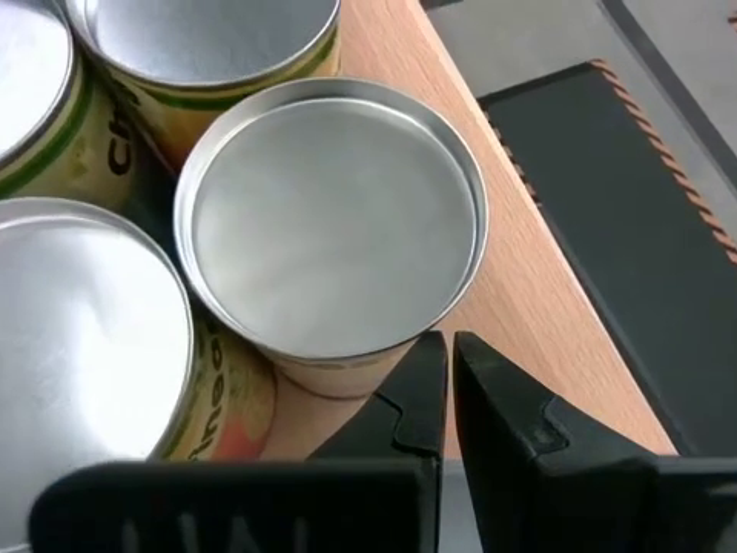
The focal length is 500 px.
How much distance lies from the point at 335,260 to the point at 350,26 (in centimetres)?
19.1

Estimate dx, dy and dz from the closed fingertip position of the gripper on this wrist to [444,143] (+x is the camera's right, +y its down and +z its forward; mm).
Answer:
(-2, -50, 11)

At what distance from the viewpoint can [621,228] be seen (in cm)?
125.6

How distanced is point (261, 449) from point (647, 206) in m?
1.371

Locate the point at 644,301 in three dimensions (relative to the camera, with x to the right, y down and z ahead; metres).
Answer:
(0.686, 0.063, 1.188)

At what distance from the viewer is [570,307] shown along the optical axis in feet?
0.684

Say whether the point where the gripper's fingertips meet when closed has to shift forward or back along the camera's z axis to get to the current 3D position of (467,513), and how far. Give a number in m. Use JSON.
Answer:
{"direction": "forward", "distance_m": 0.077}

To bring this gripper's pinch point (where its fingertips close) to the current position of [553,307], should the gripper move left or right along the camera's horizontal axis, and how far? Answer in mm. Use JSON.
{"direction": "right", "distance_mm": 59}

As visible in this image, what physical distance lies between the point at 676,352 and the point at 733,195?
51.9 centimetres

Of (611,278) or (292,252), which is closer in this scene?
(292,252)

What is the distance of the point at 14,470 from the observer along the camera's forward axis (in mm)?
98

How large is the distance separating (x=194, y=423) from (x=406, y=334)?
4.9 centimetres

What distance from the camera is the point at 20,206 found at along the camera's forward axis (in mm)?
116

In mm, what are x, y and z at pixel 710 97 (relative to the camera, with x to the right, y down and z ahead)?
(1031, -541, 1414)

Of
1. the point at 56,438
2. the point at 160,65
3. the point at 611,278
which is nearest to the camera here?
the point at 56,438

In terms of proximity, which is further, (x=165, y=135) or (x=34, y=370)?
(x=165, y=135)

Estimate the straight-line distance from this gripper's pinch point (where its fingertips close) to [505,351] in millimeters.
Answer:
103

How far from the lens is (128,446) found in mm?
99

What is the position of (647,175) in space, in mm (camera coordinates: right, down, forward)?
(768, -277, 1312)

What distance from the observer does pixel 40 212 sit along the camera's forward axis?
11.7 cm

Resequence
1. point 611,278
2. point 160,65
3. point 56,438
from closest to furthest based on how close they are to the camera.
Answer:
point 56,438 < point 160,65 < point 611,278

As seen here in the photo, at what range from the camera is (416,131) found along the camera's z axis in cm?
12.1

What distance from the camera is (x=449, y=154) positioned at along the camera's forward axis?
119mm

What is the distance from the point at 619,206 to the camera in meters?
1.279

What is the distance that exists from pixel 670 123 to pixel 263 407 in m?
1.596

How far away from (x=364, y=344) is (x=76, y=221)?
7.0cm
